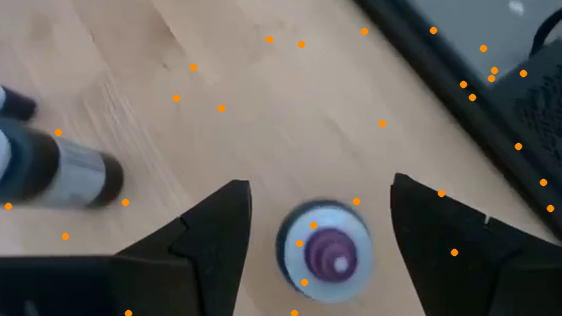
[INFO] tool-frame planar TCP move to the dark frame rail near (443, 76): Right 8.2 centimetres, up 1.5 centimetres
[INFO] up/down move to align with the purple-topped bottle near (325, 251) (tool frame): Down 0.8 centimetres
